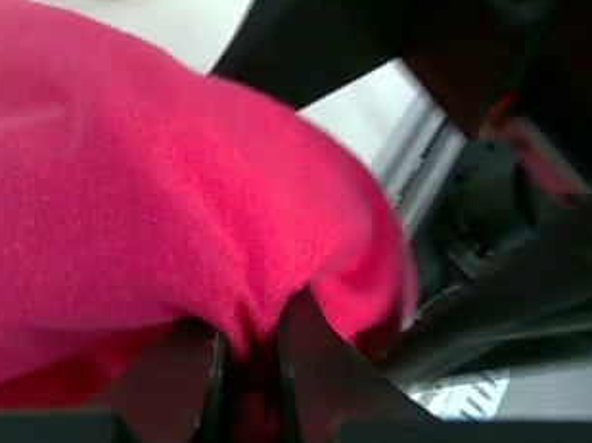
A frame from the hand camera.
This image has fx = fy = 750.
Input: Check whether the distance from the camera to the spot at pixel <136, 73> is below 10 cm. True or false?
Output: False.
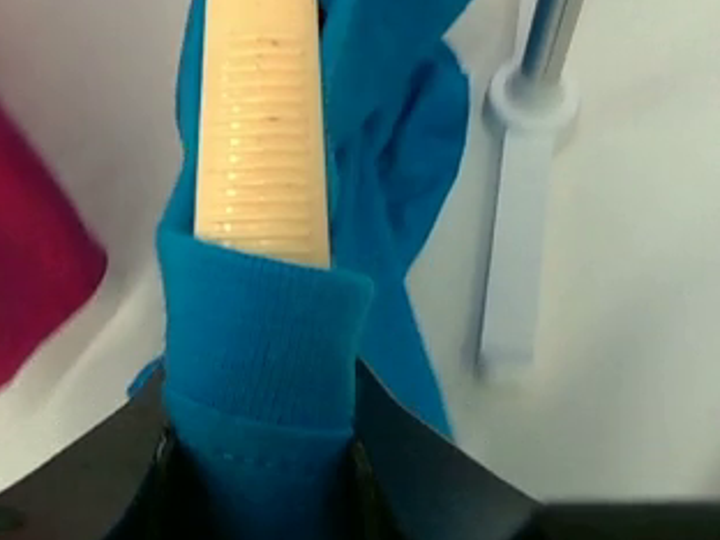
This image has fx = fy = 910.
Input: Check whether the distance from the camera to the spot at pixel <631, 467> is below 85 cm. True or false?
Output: True.
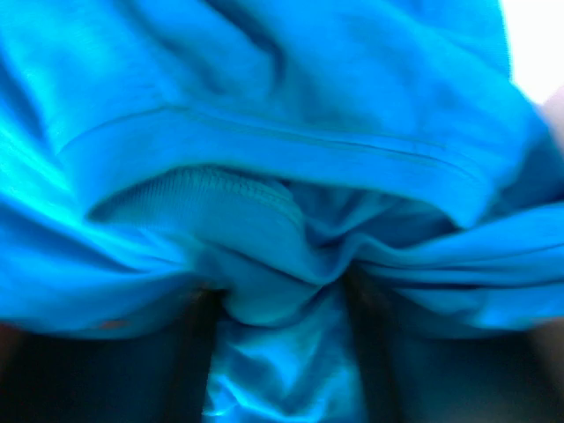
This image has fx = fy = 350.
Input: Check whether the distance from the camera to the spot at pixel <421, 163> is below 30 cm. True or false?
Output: True.
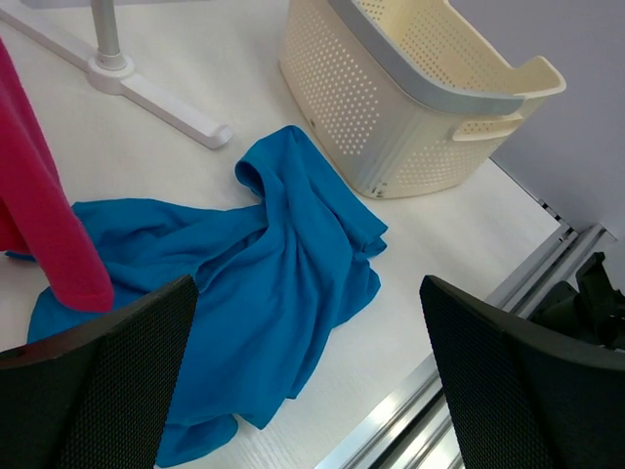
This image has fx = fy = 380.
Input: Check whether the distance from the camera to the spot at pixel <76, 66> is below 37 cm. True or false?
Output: False.
